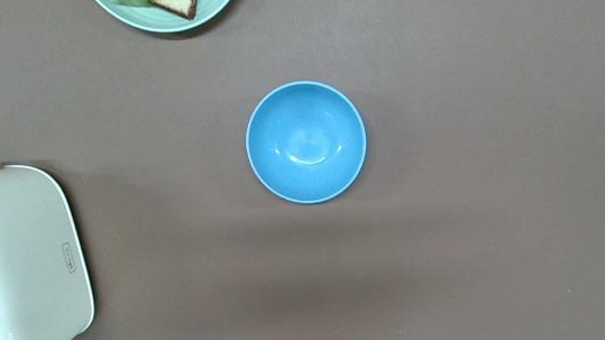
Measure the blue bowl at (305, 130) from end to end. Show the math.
Real span ~ 13.7 cm
Endpoints: (305, 81), (305, 202)
Apparent span = 202 - 81 = 121 px
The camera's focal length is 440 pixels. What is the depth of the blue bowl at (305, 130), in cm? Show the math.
Depth = focal length * real span / apparent span = 440 * 13.7 / 121 = 49.8 cm
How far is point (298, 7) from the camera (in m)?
0.499
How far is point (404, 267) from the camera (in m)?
0.583
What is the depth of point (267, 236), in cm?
57.1
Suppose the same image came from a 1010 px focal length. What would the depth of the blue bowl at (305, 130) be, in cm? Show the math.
Depth = focal length * real span / apparent span = 1010 * 13.7 / 121 = 114.4 cm
